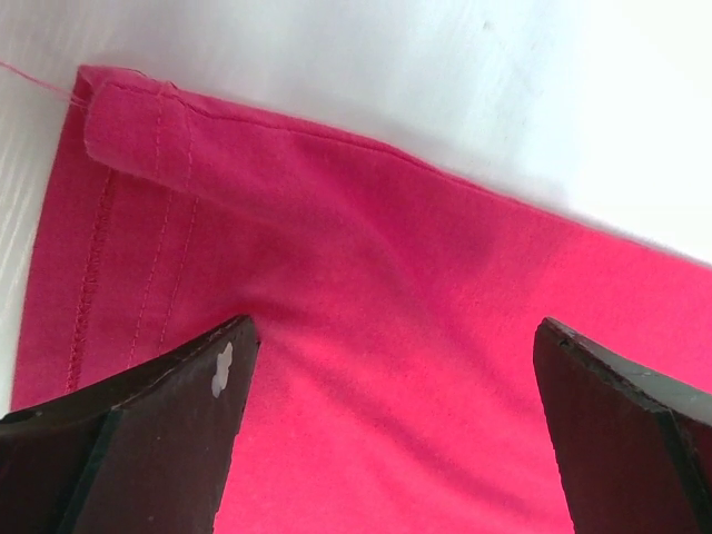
depth to the spot at pixel (419, 127) ... 14 centimetres.
d(the spot at pixel (419, 170), the spot at pixel (52, 89)) ... 10 centimetres.
nearer to lens (the spot at pixel (419, 170) / the spot at pixel (476, 480)) ... The spot at pixel (419, 170).
